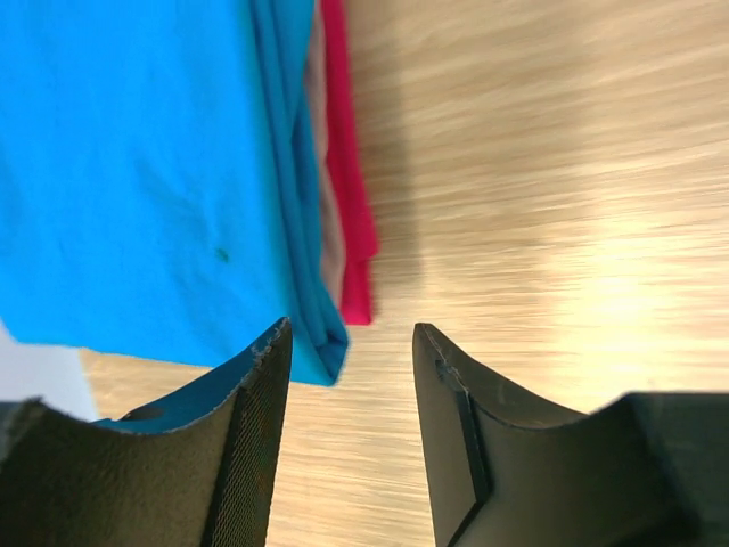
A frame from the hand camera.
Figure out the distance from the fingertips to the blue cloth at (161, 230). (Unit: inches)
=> 4 inches, roughly.
